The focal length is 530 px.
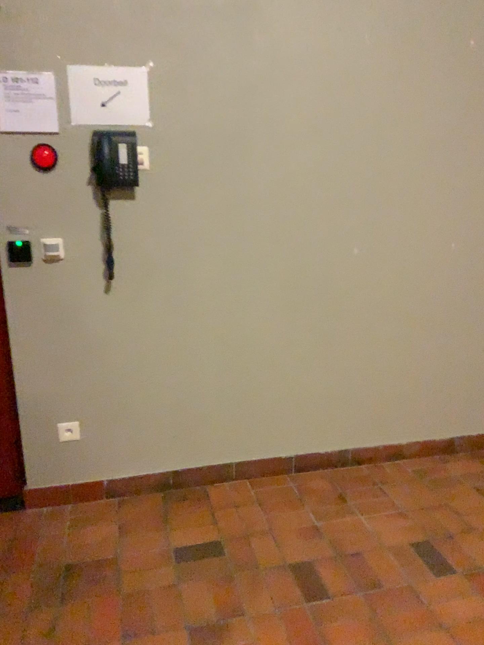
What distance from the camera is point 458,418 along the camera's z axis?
9.27ft

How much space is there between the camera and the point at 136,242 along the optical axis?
220 cm

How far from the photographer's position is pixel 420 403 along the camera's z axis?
108 inches

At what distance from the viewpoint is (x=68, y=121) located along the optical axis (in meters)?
2.02

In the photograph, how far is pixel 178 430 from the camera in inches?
96.6

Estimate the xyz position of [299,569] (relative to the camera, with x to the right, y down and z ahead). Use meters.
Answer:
(0.22, 0.94, 1.97)

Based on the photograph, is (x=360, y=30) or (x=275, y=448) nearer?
(x=360, y=30)

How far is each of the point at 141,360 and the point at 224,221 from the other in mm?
700

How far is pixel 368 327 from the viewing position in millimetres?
2559

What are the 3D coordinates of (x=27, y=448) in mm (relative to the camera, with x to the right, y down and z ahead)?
(-927, 579, 2316)

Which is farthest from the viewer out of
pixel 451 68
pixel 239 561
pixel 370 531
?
pixel 451 68

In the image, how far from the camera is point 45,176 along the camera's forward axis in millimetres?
2051

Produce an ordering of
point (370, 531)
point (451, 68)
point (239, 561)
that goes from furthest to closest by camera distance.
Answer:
1. point (451, 68)
2. point (370, 531)
3. point (239, 561)

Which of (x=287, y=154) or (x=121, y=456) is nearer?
(x=287, y=154)

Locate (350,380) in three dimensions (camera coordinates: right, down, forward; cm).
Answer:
(54, 32, 261)

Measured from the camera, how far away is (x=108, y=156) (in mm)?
2025

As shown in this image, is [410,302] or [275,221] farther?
[410,302]

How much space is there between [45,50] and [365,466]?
90.4 inches

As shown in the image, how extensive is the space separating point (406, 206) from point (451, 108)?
1.54 feet

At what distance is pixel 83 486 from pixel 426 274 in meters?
1.88

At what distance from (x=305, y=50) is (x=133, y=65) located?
70 cm

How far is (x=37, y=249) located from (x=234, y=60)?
108 centimetres

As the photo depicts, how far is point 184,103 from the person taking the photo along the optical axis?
211cm
